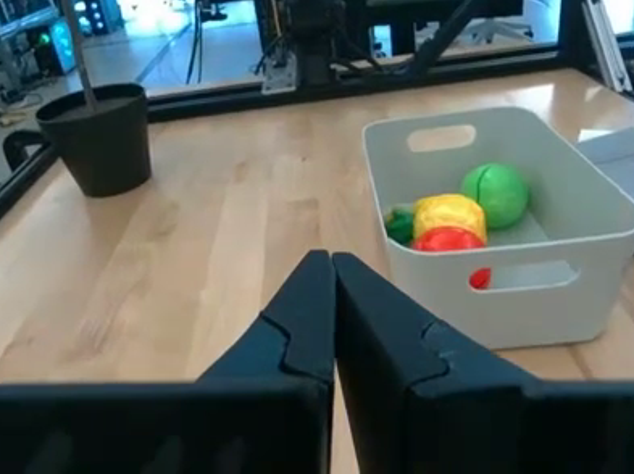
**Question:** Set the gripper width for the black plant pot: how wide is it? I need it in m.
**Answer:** 0.096 metres

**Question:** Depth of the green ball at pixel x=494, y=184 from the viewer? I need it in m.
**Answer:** 0.396 metres

